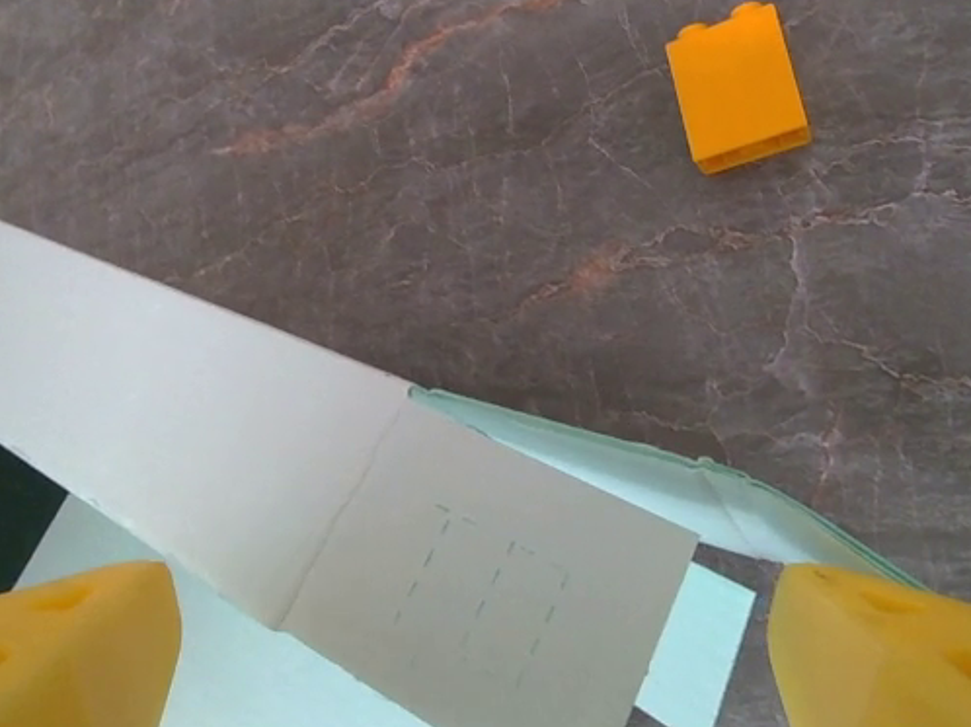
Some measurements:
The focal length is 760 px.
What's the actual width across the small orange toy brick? 1.2 in
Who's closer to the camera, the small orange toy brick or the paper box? the paper box
